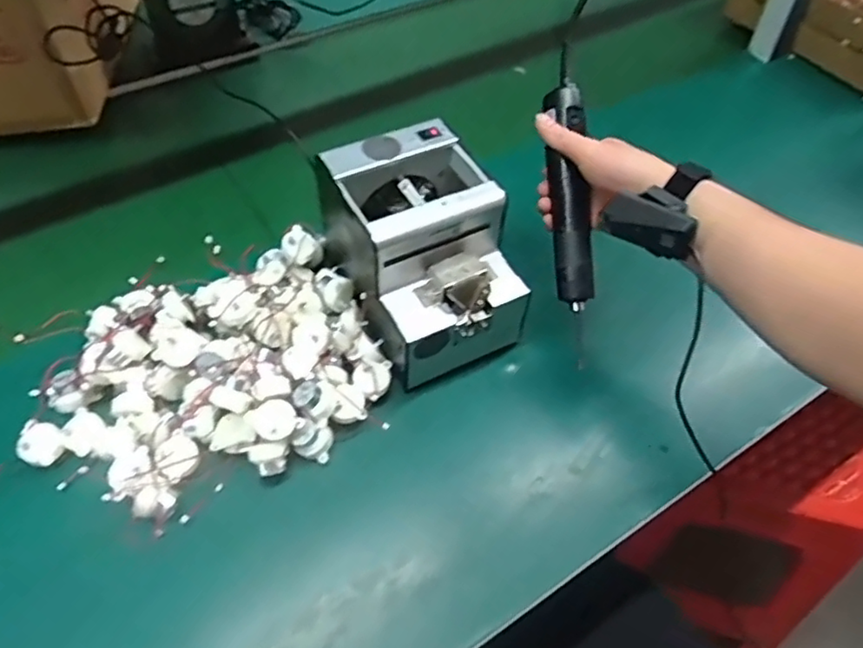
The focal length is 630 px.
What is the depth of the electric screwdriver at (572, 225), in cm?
58.1
